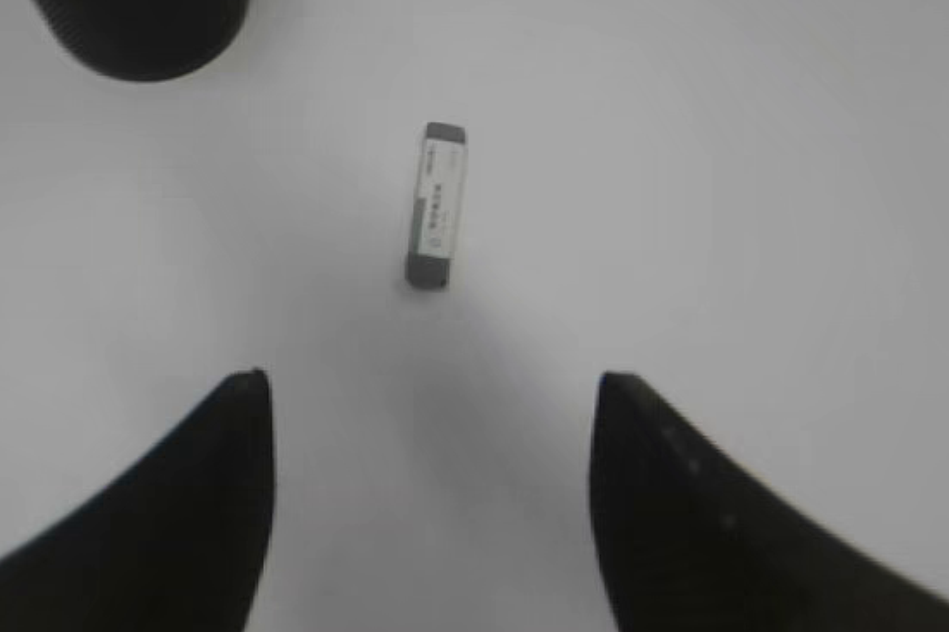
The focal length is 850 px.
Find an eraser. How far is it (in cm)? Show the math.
Location: (441, 176)
Endpoints: (426, 287), (449, 124)
Size in pixels = √((449 - 426)² + (287 - 124)²) = 165 px
Actual size ≈ 6.4 cm
Depth = focal length · actual size / size in pixels = 850 · 6.4 / 165 = 33.0 cm
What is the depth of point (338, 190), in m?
0.32
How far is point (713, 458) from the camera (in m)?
0.09
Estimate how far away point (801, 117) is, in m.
0.35
